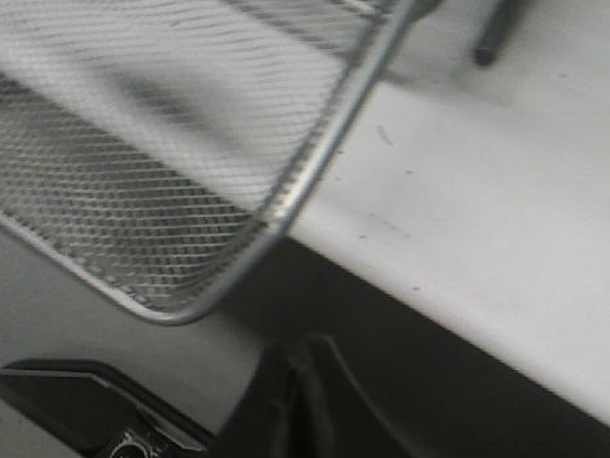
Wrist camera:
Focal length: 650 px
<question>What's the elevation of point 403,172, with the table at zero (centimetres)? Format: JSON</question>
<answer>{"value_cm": 0.0}</answer>
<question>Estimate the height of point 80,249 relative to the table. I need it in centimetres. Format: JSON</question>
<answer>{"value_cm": 9.5}</answer>
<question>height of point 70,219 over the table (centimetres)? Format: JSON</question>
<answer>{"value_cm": 8.4}</answer>
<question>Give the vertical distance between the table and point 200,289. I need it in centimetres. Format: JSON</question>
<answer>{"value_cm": 10.4}</answer>
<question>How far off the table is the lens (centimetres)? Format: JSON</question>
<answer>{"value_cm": 28.8}</answer>
